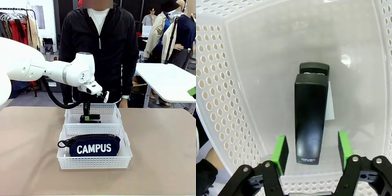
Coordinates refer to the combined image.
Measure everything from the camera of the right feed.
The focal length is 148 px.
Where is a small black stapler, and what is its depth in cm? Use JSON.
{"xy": [310, 118], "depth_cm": 13.8}
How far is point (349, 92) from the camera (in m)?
0.17
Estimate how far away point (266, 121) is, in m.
0.20
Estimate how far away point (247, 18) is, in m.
0.15
